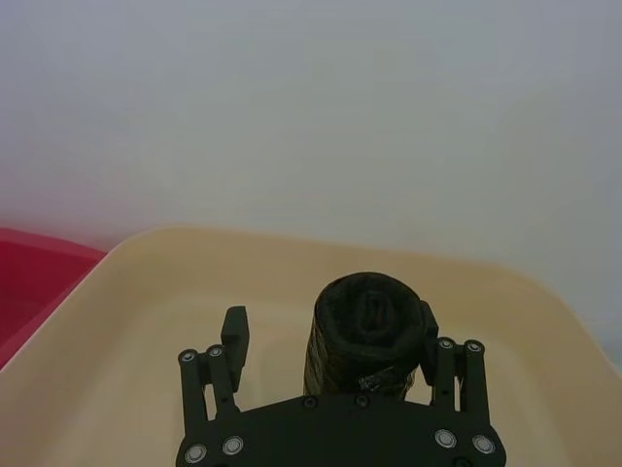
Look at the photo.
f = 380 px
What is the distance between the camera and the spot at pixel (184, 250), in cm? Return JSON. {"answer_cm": 33.8}
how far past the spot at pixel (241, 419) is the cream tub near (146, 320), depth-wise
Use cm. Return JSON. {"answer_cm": 21.6}
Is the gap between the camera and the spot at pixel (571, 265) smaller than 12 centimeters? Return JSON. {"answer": false}
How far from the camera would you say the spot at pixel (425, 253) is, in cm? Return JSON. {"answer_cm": 31.4}
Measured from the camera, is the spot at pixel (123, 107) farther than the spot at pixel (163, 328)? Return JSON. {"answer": false}
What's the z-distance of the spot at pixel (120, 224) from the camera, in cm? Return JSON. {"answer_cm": 34.6}
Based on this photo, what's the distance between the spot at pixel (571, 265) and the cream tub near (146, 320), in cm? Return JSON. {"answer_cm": 35.1}
